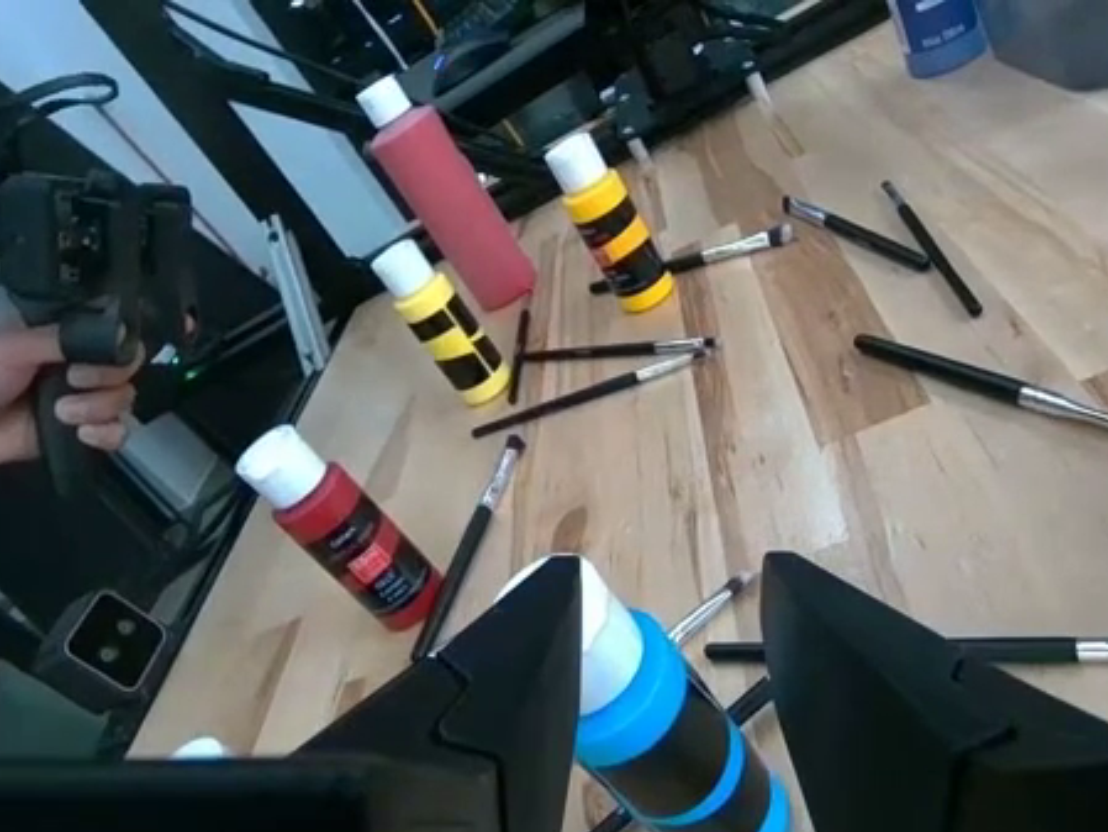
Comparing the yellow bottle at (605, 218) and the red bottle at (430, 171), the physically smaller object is the yellow bottle.
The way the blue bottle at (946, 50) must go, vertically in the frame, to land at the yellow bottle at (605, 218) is down.
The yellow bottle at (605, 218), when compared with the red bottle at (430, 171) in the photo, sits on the right.
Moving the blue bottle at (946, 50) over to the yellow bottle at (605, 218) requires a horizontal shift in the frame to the left.
